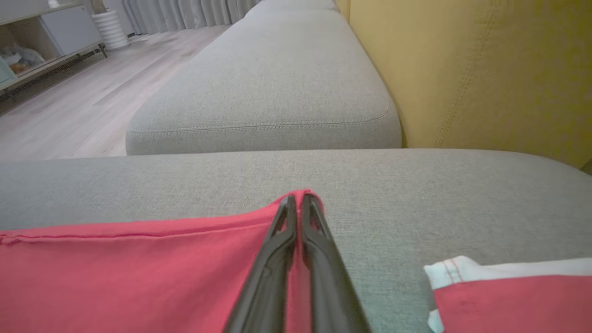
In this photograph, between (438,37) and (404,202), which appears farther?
(438,37)

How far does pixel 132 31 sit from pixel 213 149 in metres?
3.847

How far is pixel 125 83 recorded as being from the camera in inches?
64.40

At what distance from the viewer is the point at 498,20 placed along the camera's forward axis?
24.5cm

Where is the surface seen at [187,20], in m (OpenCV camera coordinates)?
(-1.417, -2.138, 2.890)

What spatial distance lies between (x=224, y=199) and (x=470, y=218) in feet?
0.702

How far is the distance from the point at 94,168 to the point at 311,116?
0.321m

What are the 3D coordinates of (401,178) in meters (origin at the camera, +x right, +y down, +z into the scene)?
(0.105, -0.006, 0.227)

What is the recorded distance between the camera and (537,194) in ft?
0.677

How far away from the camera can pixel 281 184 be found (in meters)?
0.227

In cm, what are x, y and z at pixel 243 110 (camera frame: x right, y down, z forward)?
(-9.6, -13.4, 41.3)

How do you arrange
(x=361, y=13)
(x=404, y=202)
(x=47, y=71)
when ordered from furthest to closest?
(x=47, y=71) > (x=361, y=13) > (x=404, y=202)

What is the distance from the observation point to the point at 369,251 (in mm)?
165

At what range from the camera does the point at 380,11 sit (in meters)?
0.588

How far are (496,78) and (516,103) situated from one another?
0.162 feet

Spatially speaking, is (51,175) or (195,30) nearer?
(51,175)

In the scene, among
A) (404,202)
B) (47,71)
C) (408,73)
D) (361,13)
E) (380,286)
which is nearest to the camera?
(380,286)

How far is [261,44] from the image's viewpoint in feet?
2.149

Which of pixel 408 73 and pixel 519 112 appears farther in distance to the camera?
pixel 408 73

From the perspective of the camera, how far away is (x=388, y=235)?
0.175 meters

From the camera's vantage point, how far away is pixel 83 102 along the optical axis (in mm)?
1463

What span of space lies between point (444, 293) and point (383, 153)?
185 mm

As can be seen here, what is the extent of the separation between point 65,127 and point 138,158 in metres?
1.478
